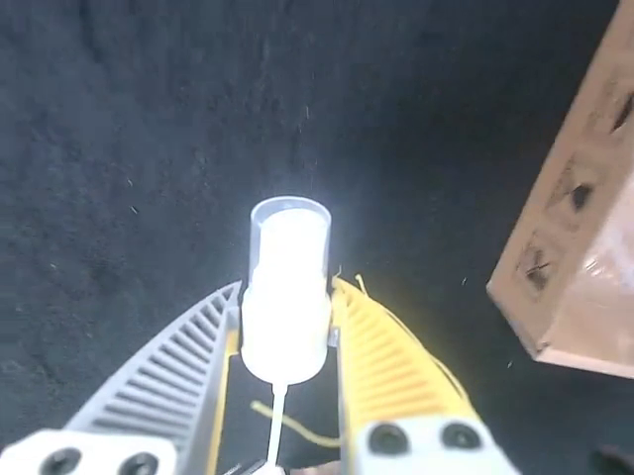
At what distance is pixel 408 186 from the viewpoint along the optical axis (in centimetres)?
19.2

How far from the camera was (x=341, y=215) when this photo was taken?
0.197 m

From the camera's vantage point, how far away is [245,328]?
12.0cm

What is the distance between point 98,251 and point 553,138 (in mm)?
201

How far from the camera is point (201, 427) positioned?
8.5cm

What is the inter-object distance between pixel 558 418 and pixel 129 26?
0.911ft

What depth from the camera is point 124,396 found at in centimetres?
8.5

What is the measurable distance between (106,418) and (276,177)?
126 millimetres

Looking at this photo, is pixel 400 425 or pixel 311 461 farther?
pixel 311 461

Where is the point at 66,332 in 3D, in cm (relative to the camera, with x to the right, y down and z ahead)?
(-11.6, 4.9, 21.9)

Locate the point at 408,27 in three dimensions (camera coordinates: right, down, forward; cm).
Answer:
(3.8, -7.6, 16.8)

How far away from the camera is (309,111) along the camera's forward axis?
18.0 cm

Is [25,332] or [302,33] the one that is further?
[25,332]

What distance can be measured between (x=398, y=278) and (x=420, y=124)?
0.233 feet

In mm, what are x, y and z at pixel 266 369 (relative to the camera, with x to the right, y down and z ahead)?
(-10, 37, 120)

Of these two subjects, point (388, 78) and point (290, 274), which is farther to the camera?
point (388, 78)

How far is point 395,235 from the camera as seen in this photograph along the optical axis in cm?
20.1

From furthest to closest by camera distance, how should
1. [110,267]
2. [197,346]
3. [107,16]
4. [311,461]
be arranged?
[311,461]
[110,267]
[107,16]
[197,346]

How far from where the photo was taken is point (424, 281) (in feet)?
0.692

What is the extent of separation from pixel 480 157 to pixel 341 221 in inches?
2.51

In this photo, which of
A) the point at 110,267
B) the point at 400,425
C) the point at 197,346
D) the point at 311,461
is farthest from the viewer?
the point at 311,461

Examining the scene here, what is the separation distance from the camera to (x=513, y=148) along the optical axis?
186mm

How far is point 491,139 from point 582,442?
7.32 inches
